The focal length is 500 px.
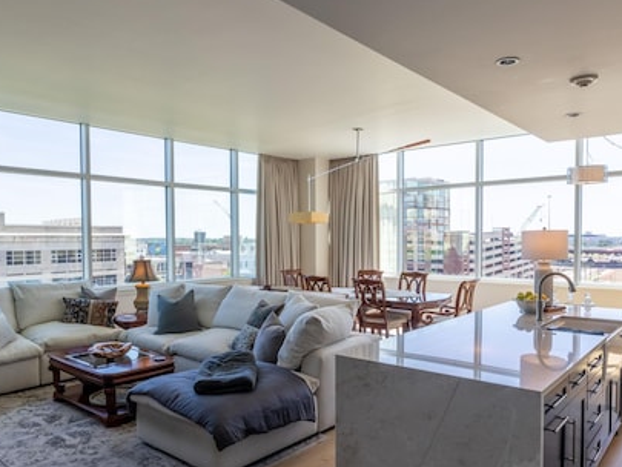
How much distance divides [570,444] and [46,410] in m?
3.80

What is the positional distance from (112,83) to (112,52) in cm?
86

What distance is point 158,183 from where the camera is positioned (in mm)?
7388

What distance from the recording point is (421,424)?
2189mm

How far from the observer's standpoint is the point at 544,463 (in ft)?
6.48

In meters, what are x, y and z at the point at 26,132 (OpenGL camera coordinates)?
(-3.40, 1.20, -5.99)

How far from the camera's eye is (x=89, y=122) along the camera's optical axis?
6333 millimetres

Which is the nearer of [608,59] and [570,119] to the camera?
[608,59]

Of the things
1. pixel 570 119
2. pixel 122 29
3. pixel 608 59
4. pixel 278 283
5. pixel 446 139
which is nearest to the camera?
pixel 608 59

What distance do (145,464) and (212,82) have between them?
10.8ft

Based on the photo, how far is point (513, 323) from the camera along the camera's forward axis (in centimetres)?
324

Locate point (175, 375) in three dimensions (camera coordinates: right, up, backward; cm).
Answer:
(-93, -97, -338)

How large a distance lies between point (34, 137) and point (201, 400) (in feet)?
15.3

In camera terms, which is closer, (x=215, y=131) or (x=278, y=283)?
(x=215, y=131)

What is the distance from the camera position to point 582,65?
3.02m

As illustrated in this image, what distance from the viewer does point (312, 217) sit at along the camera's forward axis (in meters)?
7.09

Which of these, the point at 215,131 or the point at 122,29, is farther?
the point at 215,131

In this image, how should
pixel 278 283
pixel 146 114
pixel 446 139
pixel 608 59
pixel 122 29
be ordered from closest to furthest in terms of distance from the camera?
pixel 608 59 < pixel 122 29 < pixel 146 114 < pixel 446 139 < pixel 278 283

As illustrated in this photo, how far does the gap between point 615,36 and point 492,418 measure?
200cm

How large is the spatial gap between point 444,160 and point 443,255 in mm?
1546

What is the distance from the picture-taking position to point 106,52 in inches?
154

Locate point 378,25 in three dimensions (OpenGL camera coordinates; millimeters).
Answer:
(321, 995, -2481)

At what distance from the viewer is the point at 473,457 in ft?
6.70
